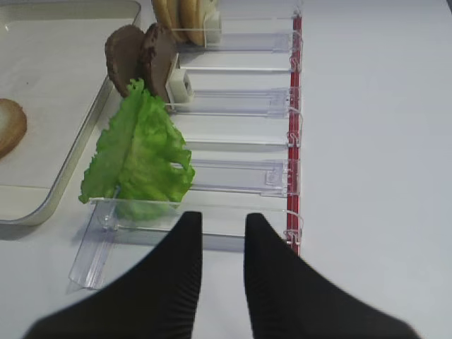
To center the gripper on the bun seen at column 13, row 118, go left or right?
left
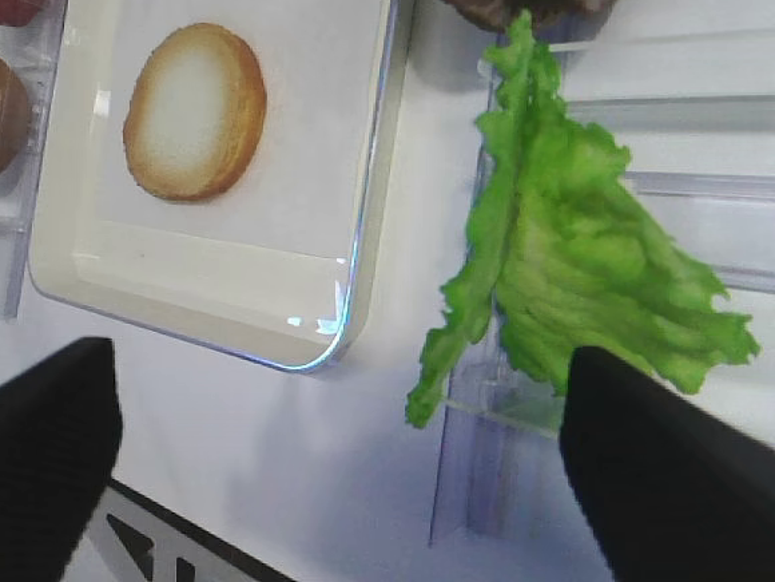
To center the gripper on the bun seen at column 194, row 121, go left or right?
left
